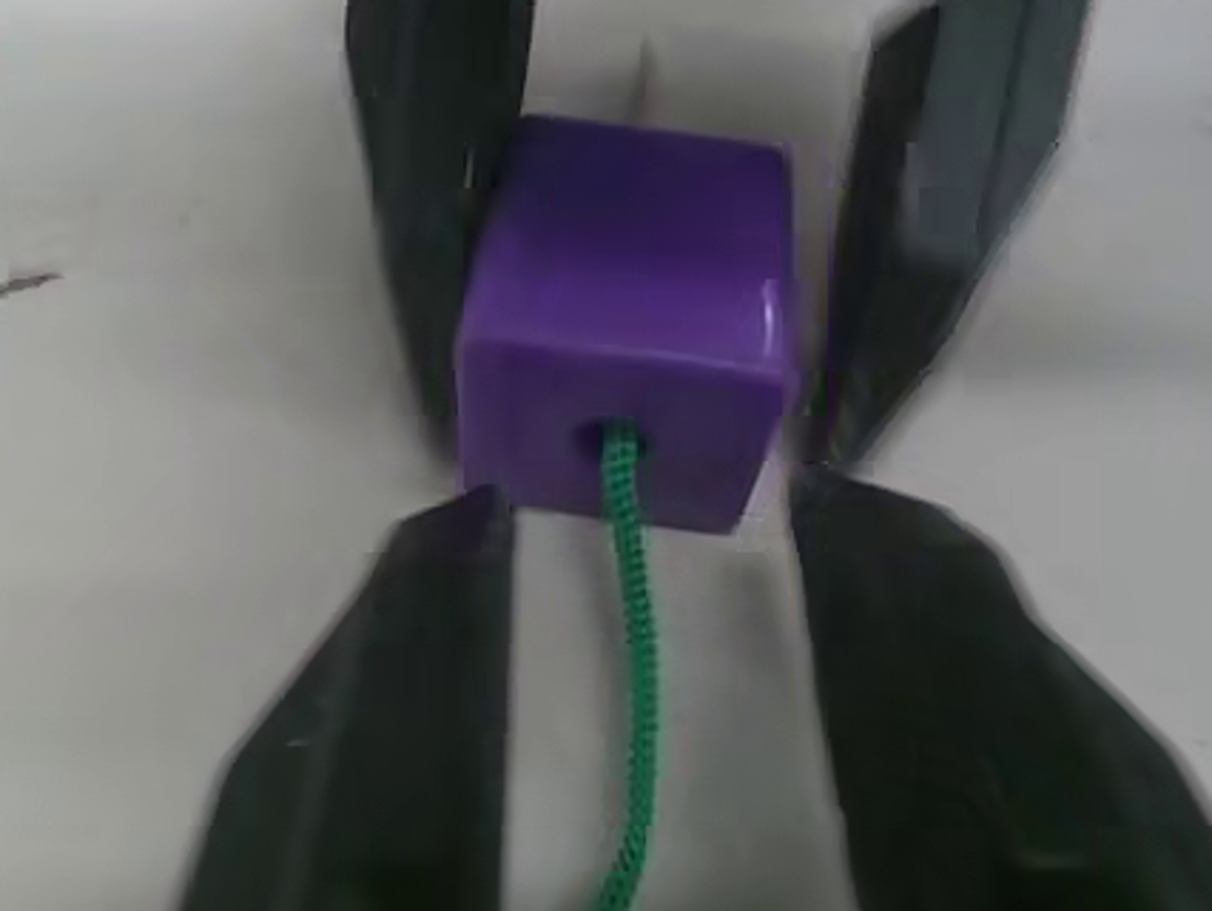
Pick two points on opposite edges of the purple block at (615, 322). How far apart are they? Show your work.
Real size ≈ 2.8 cm
Opposite edges: (464, 301), (794, 347)
Size in pixels = √((794 - 464)² + (347 - 301)²) = 333 px
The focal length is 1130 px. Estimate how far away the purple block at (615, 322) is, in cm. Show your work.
Distance = focal length × real size / size in pixels = 1130 × 2.8 / 333 = 9.5 cm
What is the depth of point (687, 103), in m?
0.14
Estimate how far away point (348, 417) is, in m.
0.12
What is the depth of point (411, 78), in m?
0.10
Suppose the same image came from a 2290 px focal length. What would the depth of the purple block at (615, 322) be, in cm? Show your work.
Distance = focal length × real size / size in pixels = 2290 × 2.8 / 333 = 19.3 cm
